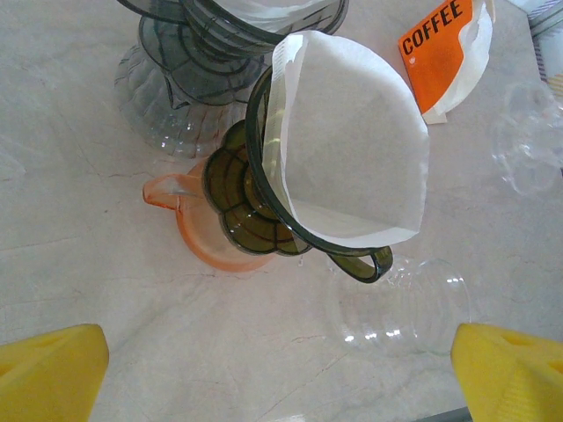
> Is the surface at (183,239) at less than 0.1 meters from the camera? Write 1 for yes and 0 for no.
0
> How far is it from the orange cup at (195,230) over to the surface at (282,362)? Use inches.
5.5
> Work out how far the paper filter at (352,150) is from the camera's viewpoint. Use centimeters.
20.3
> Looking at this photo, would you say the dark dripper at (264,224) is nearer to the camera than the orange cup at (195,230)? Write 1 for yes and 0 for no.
1
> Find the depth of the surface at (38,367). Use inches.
2.7
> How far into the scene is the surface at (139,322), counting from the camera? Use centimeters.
25.9
